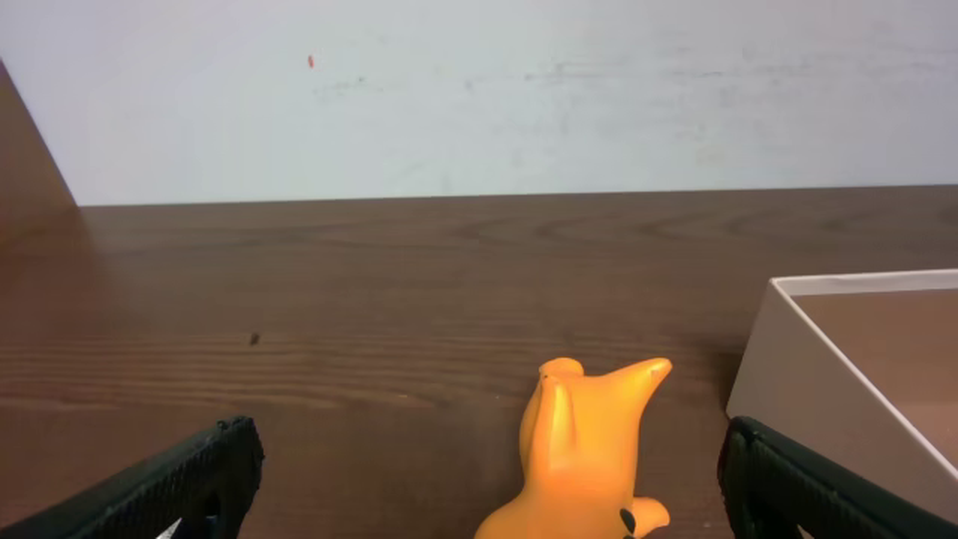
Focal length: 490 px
alignment offset from the gripper axis to the orange toy near x=574, y=503	right by 3.7 cm and down by 9.5 cm
the orange toy near x=574, y=503 depth value	19.1 cm
